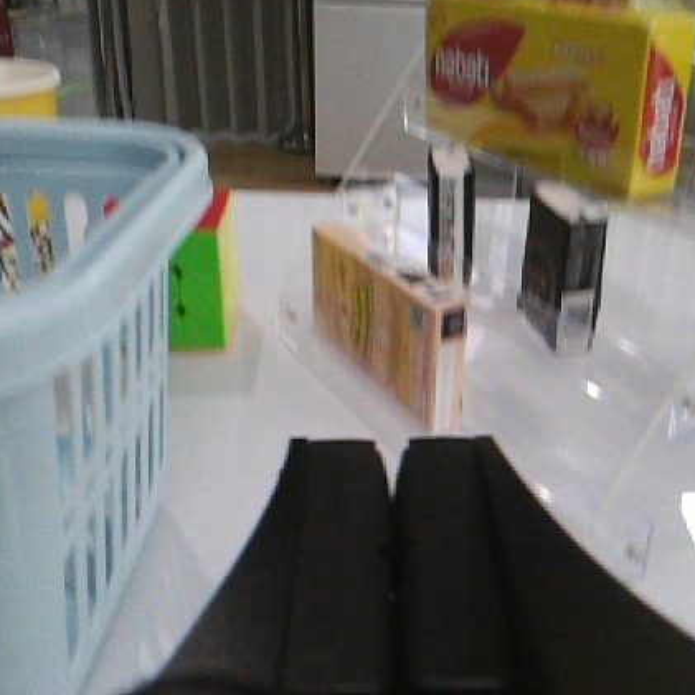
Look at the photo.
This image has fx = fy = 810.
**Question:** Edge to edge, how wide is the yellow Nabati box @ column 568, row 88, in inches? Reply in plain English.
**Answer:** The breadth of the yellow Nabati box @ column 568, row 88 is about 3.8 inches.

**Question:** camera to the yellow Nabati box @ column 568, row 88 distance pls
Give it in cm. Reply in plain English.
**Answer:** The yellow Nabati box @ column 568, row 88 has a depth from the camera of 46.1 centimeters.

